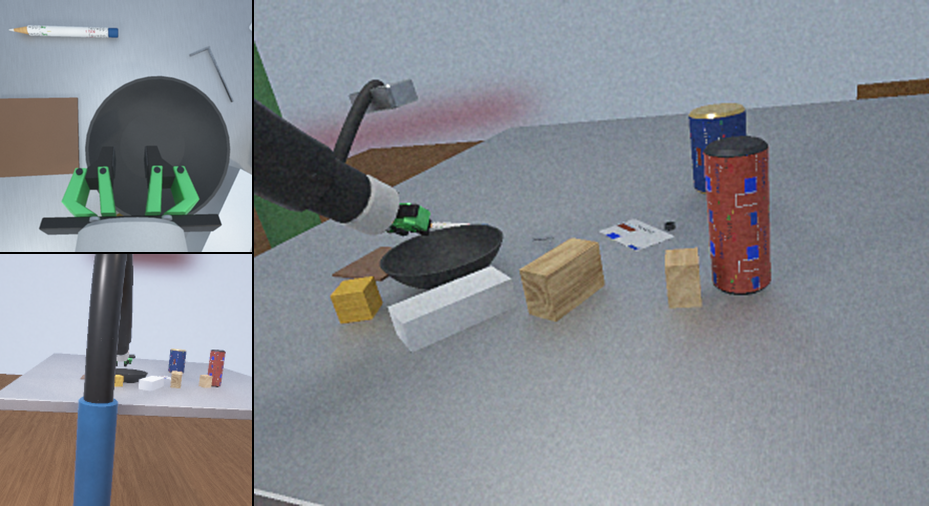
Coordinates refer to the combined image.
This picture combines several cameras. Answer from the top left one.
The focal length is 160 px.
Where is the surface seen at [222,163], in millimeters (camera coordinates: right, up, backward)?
(95, -37, -157)

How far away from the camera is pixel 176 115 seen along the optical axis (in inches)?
7.18

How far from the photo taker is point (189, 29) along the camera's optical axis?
0.638 ft

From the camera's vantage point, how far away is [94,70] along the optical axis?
0.616 feet

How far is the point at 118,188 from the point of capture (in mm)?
165

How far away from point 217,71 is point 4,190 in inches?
10.79

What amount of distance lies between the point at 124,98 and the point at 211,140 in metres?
0.100

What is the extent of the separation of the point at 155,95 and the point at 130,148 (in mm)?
64

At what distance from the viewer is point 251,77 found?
19.6cm

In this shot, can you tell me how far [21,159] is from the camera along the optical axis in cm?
17.8

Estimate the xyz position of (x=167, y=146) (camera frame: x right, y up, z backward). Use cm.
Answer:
(4.7, -2.3, -18.4)

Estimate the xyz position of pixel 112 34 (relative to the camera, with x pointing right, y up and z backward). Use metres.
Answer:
(-0.014, 0.101, -0.182)

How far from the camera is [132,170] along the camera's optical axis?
18.2cm

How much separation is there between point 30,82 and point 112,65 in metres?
0.092

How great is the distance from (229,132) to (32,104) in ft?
0.743

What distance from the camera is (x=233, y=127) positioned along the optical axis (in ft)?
0.633

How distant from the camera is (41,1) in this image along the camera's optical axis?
0.615 ft

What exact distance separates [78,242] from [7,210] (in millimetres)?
150

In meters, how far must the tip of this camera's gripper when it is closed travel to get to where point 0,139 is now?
0.143
